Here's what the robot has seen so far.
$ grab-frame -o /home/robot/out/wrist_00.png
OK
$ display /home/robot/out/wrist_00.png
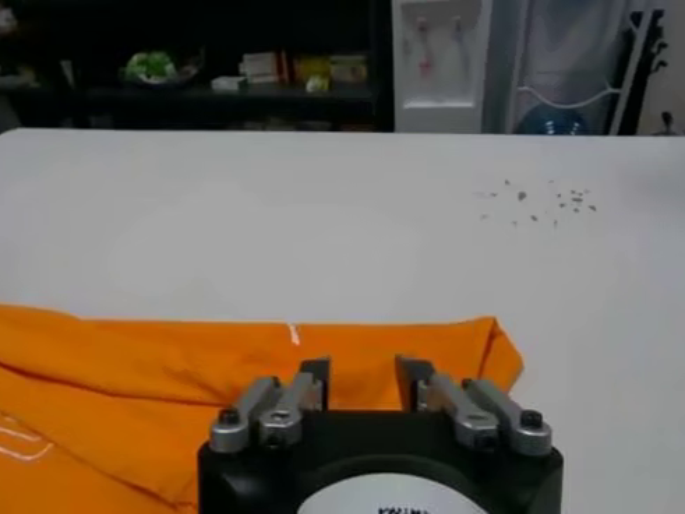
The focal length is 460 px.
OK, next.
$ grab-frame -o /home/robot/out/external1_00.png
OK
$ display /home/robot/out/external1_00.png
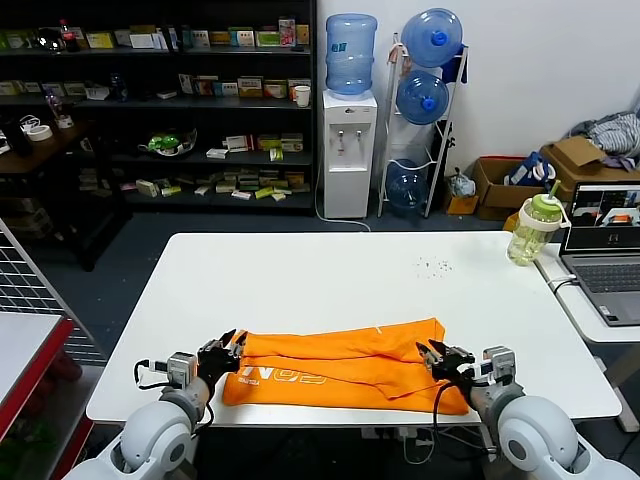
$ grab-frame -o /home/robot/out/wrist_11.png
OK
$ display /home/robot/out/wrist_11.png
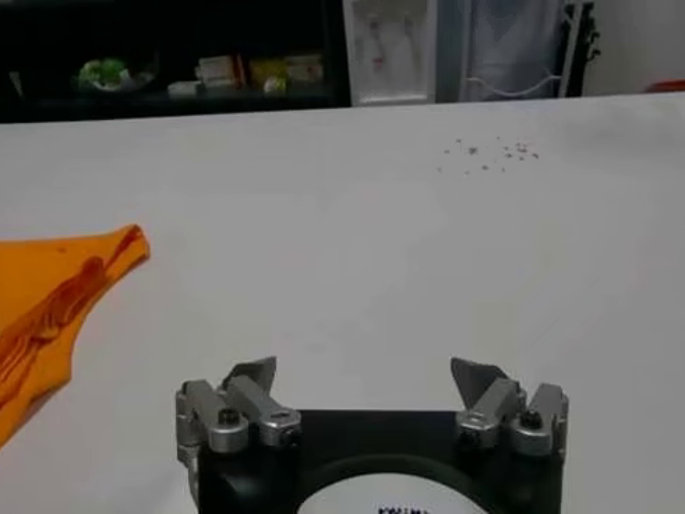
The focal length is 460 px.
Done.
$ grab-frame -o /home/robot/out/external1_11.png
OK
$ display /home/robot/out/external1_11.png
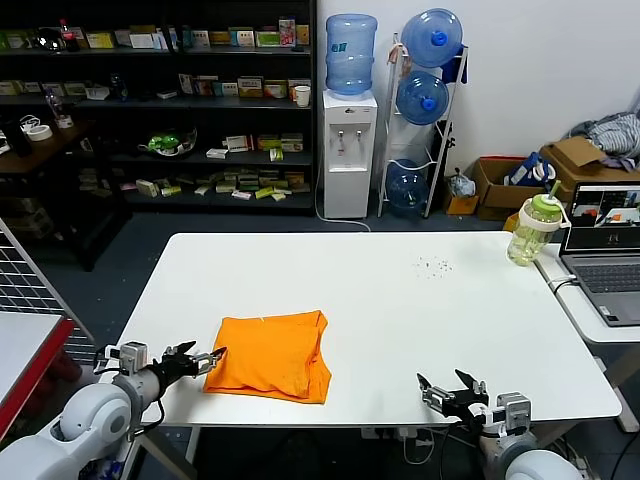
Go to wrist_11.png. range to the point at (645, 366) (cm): 28.8
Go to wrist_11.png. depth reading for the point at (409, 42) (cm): 150.2
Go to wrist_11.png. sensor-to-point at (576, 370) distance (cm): 29.1
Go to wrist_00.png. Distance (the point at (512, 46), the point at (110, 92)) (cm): 164.5
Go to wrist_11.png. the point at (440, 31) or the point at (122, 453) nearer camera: point at (122, 453)
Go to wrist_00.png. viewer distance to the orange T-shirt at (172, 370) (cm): 35.5
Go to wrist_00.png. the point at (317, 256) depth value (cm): 45.3
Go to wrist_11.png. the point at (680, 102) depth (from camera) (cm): 58.7
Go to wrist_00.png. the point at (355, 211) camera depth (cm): 50.7
